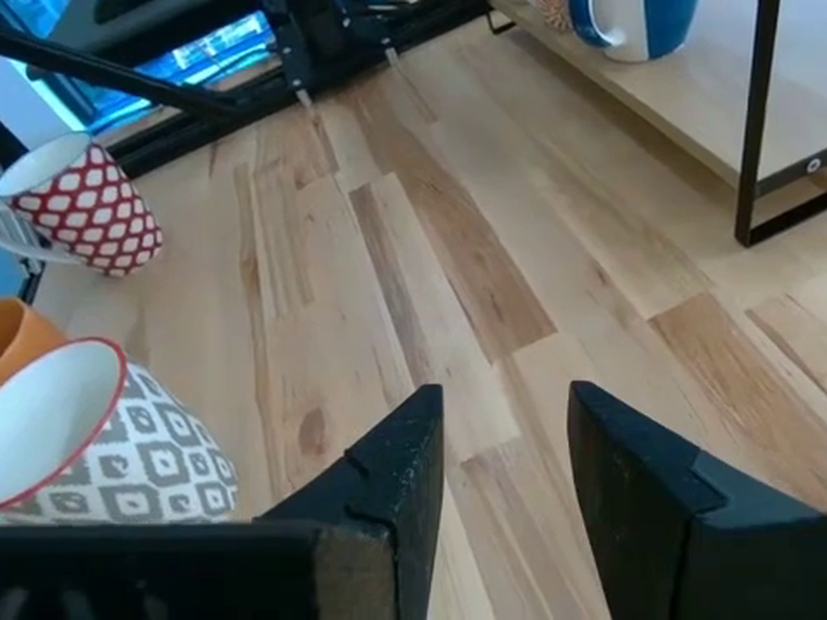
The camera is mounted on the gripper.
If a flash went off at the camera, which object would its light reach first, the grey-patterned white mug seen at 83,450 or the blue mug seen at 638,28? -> The grey-patterned white mug
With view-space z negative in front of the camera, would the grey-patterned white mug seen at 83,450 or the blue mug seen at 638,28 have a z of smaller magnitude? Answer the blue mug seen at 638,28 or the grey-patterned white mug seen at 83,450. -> The grey-patterned white mug
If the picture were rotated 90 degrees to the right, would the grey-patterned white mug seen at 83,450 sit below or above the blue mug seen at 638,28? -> Above
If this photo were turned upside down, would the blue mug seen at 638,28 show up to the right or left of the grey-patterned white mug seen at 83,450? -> Left
